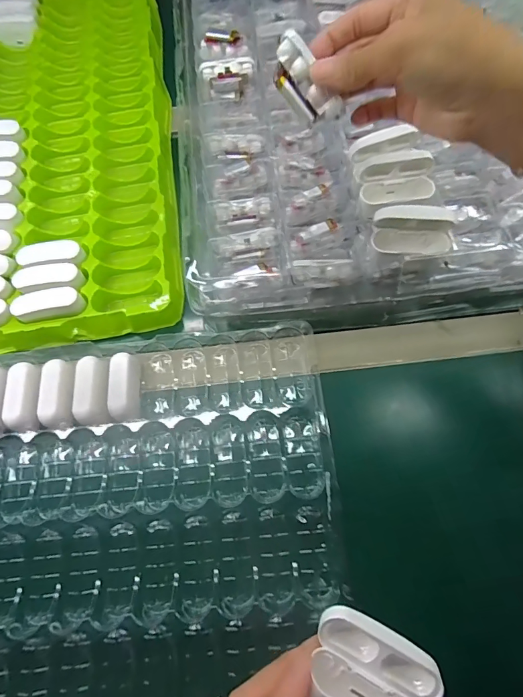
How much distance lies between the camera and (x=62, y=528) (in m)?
0.323

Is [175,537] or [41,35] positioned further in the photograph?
[41,35]

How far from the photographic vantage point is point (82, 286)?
1.292 feet

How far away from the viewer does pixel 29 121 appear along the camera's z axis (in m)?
0.486

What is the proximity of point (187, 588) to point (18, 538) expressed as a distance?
0.147 metres

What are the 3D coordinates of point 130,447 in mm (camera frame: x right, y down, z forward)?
(-118, 90, 349)

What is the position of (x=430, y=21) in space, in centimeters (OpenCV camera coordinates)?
(9.0, -17.4, 21.0)

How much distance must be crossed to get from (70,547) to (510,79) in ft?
1.430

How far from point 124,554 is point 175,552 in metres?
0.041

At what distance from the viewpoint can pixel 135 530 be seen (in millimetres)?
321

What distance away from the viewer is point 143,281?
0.424 metres

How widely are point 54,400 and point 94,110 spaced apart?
36.4 centimetres

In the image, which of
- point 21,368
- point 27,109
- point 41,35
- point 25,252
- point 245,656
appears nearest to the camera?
point 245,656

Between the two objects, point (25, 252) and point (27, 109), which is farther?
point (27, 109)

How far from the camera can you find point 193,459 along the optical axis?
34.2cm

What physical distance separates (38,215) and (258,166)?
0.834 feet

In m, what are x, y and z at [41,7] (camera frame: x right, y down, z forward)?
(-0.315, -0.490, 0.572)

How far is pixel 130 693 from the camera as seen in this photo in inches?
10.98

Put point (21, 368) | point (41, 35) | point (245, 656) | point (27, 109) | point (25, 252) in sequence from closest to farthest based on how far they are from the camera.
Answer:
point (245, 656), point (21, 368), point (25, 252), point (27, 109), point (41, 35)

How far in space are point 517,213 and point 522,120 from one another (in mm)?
184

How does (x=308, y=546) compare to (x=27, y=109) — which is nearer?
(x=308, y=546)

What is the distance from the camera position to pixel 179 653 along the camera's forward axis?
0.943 feet

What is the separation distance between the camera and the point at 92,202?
0.439 meters
